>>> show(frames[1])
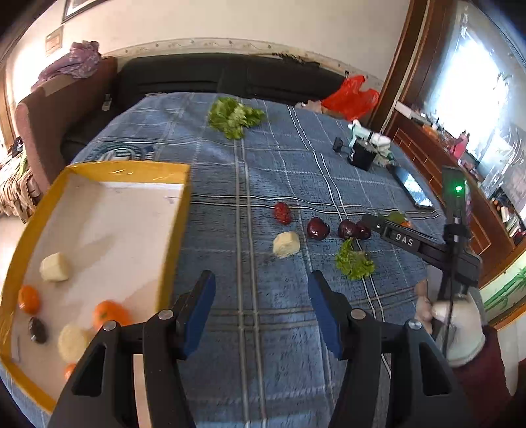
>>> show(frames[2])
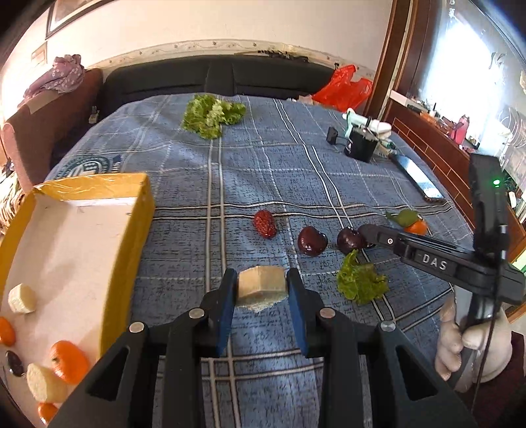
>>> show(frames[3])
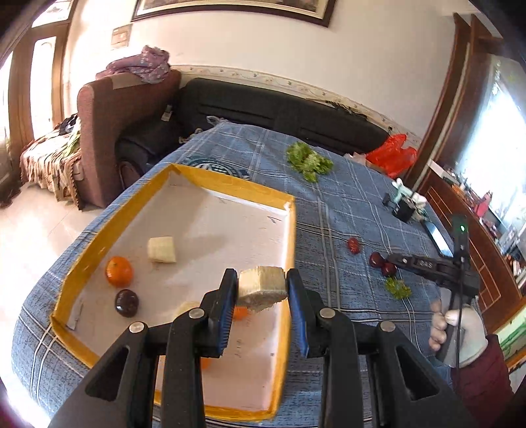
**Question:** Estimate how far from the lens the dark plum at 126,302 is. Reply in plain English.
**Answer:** The estimated depth of the dark plum at 126,302 from the camera is 159 millimetres.

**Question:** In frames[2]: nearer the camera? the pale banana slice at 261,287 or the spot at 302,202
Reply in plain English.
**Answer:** Of the two, the pale banana slice at 261,287 and the spot at 302,202, the one nearest the camera is the pale banana slice at 261,287.

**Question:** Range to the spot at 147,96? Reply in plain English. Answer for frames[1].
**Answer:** The camera is separated from the spot at 147,96 by 1021 millimetres.

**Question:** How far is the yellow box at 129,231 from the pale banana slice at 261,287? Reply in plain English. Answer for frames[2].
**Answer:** From the yellow box at 129,231 to the pale banana slice at 261,287 it is 122 millimetres.

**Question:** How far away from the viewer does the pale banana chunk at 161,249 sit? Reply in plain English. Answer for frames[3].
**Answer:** Relative to the camera, the pale banana chunk at 161,249 sits at a depth of 216 millimetres.

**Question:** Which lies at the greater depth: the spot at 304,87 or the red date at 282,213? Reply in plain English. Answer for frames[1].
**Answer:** From the camera's viewpoint, the farther of the spot at 304,87 and the red date at 282,213 is the spot at 304,87.

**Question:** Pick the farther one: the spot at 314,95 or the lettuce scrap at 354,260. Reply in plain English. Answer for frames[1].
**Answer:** Of the pair the spot at 314,95 and the lettuce scrap at 354,260, the one farther out is the spot at 314,95.

